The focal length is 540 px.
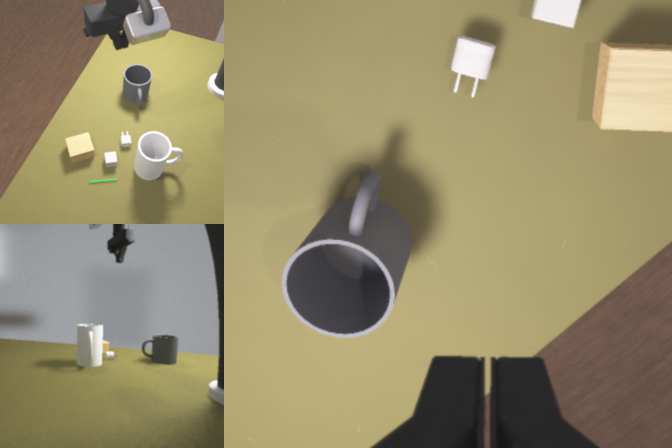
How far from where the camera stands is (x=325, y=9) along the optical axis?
381mm

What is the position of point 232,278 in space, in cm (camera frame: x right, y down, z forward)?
(-18.5, 4.8, 47.6)

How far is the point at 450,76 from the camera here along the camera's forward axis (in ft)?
1.282

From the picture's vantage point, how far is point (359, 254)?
17.77 inches

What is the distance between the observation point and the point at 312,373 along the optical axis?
0.510m

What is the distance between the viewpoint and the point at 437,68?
389 millimetres

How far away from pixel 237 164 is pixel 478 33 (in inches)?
8.38

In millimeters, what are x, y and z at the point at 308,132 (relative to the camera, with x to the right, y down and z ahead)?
(-106, -69, 417)

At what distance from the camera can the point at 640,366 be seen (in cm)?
158.1

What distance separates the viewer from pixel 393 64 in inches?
15.41

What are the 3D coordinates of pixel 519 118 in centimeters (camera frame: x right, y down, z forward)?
(5.4, -7.8, 39.8)

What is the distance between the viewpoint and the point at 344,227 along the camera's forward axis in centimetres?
37.8

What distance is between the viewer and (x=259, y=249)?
46.2cm
